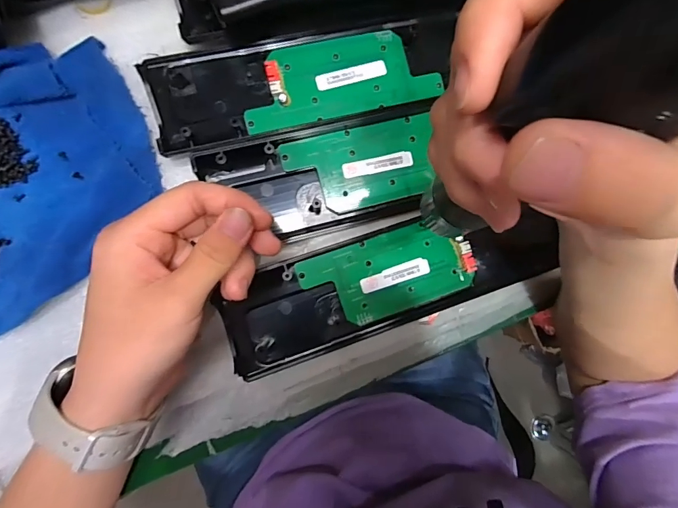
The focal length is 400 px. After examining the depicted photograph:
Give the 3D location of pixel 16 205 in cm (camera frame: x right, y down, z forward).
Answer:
(-19.9, -3.0, 26.8)

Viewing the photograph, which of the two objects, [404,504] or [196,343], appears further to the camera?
[404,504]

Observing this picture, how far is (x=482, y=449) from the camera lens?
39.4 cm

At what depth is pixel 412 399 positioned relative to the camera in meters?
0.428

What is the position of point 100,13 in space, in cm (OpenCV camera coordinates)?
(-15.5, -15.8, 27.7)

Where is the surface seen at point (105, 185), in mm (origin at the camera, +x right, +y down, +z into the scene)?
(-145, -43, 265)

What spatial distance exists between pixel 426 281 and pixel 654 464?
0.171 meters

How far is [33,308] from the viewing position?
26.0 cm

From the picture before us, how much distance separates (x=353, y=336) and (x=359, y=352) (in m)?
0.017

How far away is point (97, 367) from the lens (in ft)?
0.646

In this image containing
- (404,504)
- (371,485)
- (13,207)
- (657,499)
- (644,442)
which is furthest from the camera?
(371,485)

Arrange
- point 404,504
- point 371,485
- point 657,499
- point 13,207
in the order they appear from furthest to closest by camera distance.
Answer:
point 371,485 > point 404,504 > point 13,207 > point 657,499

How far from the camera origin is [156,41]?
11.03 inches

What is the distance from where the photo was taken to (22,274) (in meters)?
0.263

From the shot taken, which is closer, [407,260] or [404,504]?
[407,260]

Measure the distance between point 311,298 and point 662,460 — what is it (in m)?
0.233

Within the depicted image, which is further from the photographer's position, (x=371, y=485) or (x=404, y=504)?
(x=371, y=485)

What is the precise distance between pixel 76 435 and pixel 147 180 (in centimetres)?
15.3

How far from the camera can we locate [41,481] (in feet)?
0.679

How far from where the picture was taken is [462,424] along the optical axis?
1.317 feet

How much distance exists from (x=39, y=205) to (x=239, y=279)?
0.148 m

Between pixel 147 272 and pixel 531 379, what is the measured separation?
1.765ft

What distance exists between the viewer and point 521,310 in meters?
0.291
